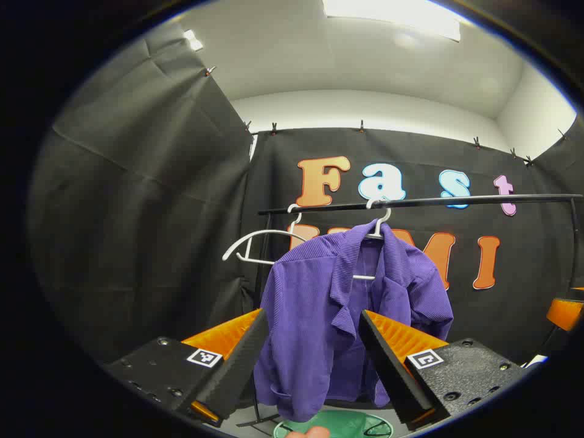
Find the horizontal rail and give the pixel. <476, 199>
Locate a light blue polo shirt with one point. I can't tell, because I don't see any light blue polo shirt.
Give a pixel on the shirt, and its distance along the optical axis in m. <348, 310>, 0.304 m
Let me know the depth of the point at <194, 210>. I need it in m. about 0.709 m
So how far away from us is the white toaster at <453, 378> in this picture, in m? This image doesn't seem to have a white toaster in it.
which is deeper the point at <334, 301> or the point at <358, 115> the point at <358, 115>
